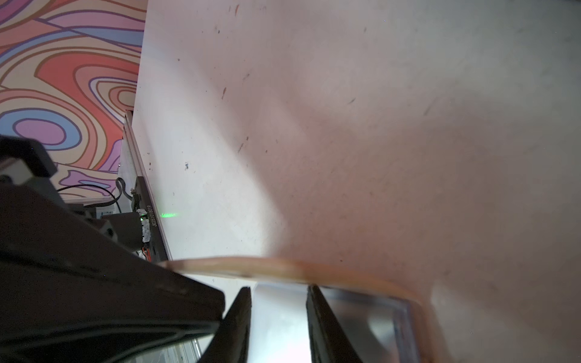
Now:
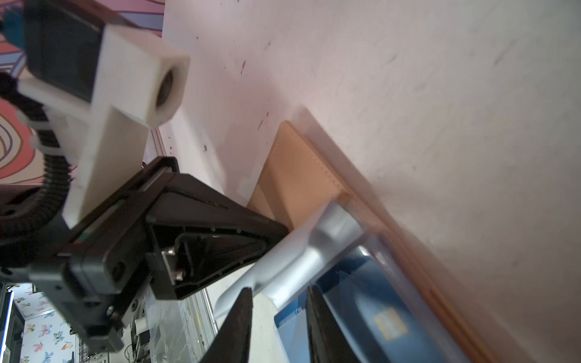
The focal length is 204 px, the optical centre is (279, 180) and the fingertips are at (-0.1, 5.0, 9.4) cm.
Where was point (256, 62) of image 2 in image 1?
[236, 90]
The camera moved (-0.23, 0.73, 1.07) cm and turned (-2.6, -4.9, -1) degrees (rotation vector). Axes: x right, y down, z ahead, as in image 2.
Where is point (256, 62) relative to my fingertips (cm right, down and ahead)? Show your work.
In image 1: (236, 90)
Lens distortion: small
Without the rotation = (236, 90) rotated by (2.6, 4.9, 1) degrees = (255, 79)
Parallax in y = 79 - 62 = 17 px
Pixels from centre = 79 - 180 = -101 px
Depth = (focal length × move down - pixels from centre × move ahead) / parallax = (204 × 0.73 - (-101) × 1.07) / 17 = (148.92 - (-108.07)) / 17 = 256.99 / 17 = 15.1 cm
Right of the camera ≈ -1.7 cm
Down from the camera ≈ -8.3 cm
From the fingertips = (right, down, depth) - fingertips = (-1.7, -8.3, 15.1) - (-0.1, 5.0, 9.4) = (-1.6, -13.3, 5.7) cm
Would the fingertips close on that exact spot? no
